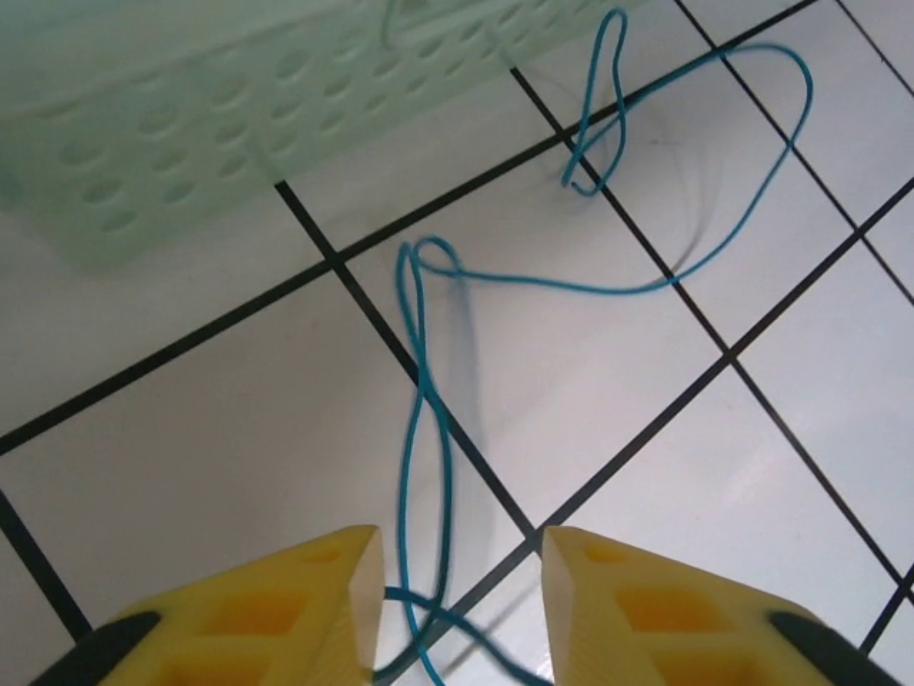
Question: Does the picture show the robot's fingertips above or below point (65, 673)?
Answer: above

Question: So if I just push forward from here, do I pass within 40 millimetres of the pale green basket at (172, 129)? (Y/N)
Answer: N

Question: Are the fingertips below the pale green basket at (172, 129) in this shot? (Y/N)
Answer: Y

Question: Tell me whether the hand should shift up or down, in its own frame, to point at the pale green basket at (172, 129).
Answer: up

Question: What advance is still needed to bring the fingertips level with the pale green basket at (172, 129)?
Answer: about 51 millimetres

